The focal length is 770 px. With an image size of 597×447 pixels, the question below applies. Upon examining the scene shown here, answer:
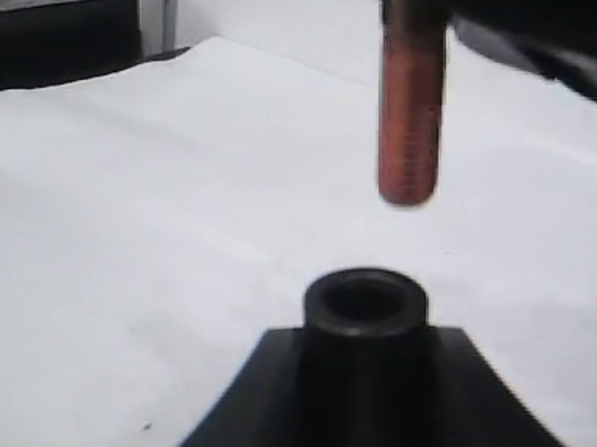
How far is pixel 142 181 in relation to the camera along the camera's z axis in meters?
0.536

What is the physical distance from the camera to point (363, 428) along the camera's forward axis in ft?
0.352

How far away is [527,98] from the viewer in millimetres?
725

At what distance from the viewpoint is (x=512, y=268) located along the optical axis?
1.640 ft

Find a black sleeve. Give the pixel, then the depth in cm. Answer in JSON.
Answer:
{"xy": [365, 417], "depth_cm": 10.7}

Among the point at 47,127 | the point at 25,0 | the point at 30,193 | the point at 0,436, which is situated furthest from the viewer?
the point at 25,0

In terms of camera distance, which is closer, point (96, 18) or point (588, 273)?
point (588, 273)

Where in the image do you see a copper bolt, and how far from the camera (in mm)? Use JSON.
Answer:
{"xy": [409, 129], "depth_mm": 109}

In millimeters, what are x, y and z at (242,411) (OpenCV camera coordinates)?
(-6, 22, 92)

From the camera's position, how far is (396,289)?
0.112m

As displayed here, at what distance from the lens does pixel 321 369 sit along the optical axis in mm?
106

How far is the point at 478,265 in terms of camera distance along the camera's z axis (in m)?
0.497

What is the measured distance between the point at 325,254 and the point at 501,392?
0.387 metres

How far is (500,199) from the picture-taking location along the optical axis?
1.957ft

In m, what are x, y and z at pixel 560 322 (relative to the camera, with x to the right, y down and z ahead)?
(0.153, 0.058, 0.450)

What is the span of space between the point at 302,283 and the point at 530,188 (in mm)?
263

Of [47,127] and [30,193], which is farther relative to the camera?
[47,127]

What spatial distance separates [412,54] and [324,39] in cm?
72.4

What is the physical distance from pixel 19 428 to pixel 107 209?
0.632ft
